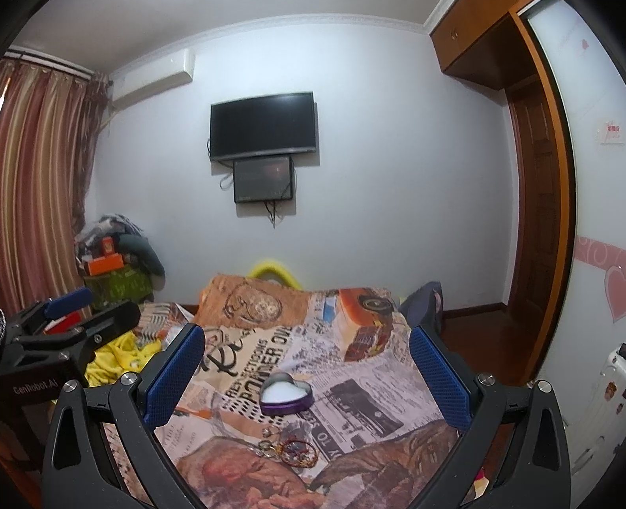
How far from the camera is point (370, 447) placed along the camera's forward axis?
0.885 feet

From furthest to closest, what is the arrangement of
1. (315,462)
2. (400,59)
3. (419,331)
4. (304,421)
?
(400,59)
(304,421)
(315,462)
(419,331)

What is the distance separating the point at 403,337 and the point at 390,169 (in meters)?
1.241

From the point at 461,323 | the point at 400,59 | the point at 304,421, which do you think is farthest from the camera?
the point at 461,323

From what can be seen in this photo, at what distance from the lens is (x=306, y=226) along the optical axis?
5.375 ft

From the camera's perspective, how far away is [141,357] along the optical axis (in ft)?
1.901

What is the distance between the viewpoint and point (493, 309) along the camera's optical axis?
1.765 metres

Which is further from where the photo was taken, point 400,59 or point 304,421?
point 400,59

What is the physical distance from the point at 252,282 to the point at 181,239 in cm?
102.1

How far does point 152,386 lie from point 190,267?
1857 mm

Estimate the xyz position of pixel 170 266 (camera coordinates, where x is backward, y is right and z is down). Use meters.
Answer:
(-1.697, -1.122, 0.090)

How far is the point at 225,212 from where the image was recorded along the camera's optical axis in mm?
1620

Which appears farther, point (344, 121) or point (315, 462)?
point (344, 121)

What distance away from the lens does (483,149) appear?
4.914ft

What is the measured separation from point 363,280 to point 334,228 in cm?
42.6

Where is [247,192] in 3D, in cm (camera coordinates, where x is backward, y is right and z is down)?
(-151.7, -42.3, -40.2)

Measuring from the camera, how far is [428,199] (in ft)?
5.223

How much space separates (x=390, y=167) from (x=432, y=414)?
154.8cm

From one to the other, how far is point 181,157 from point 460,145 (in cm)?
212.8

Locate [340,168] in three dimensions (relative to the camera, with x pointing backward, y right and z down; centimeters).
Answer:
(-155.8, 18.8, -57.8)

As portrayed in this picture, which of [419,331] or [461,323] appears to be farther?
[461,323]

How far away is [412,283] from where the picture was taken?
1718mm

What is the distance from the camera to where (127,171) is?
153.6 cm
